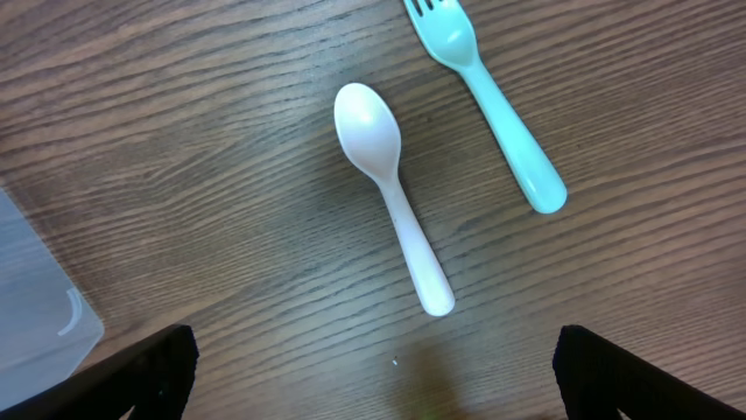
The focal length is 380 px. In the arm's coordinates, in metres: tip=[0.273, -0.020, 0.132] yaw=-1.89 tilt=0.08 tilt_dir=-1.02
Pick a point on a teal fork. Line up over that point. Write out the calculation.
Teal fork: at (441, 22)
Where the gripper would land: (358, 182)
Error right in the picture ≈ 0.042 m
Error up in the picture ≈ 0.086 m
Picture right, in the arm's axes = (cos(yaw), sin(yaw)) = (cos(-1.89), sin(-1.89)) = (-0.314, -0.949)
Picture up, in the arm's axes = (-sin(yaw), cos(yaw)) = (0.949, -0.314)
Move = error right × picture right + error up × picture up = 0.042 × (-0.314, -0.949) + 0.086 × (0.949, -0.314) = (0.068, -0.067) m
Target = tip + move = (0.273, -0.020) + (0.068, -0.067) = (0.341, -0.087) m
Length of the move = √(0.068² + (-0.067)²) = 0.095 m
Lined up before the move (within 0.02 m)? 0.095 ≥ 0.02, so no
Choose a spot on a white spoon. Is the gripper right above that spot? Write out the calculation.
White spoon: at (368, 134)
Where the gripper would land: (358, 182)
Error right in the picture ≈ 0.006 m
Error up in the picture ≈ 0.030 m
Picture right, in the arm's axes = (cos(yaw), sin(yaw)) = (cos(-1.89), sin(-1.89)) = (-0.314, -0.949)
Picture up, in the arm's axes = (-sin(yaw), cos(yaw)) = (0.949, -0.314)
Move = error right × picture right + error up × picture up = 0.006 × (-0.314, -0.949) + 0.030 × (0.949, -0.314) = (0.027, -0.015) m
Target = tip + move = (0.273, -0.020) + (0.027, -0.015) = (0.300, -0.035) m
Length of the move = √(0.027² + (-0.015)²) = 0.031 m
Lined up (within 0.02 m)? 0.031 ≥ 0.02, so no
